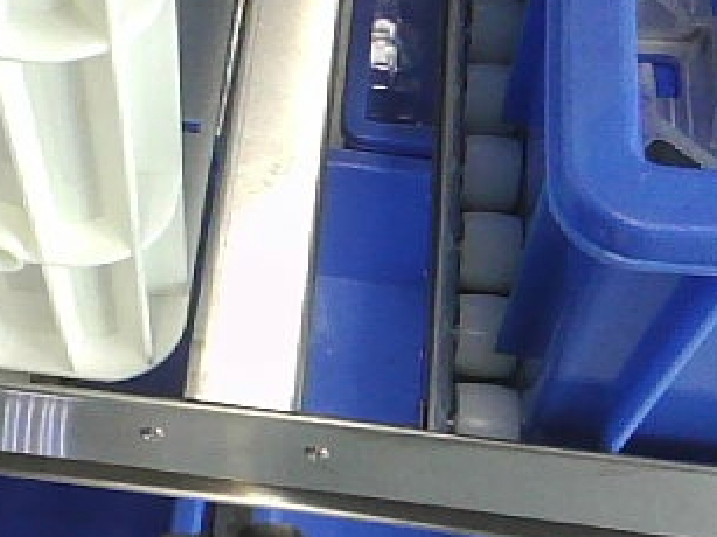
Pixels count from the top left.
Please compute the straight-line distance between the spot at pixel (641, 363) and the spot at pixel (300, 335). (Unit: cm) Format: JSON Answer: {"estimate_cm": 12.0}
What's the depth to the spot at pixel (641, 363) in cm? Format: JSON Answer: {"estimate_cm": 33.6}
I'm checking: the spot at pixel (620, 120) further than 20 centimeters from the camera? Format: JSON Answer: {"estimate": true}
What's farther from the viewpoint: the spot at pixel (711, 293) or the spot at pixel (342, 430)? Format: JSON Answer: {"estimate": "spot at pixel (342, 430)"}
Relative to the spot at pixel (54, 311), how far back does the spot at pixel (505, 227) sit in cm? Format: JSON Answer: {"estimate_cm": 10.7}
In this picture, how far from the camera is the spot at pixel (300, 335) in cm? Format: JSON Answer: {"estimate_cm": 40.3}
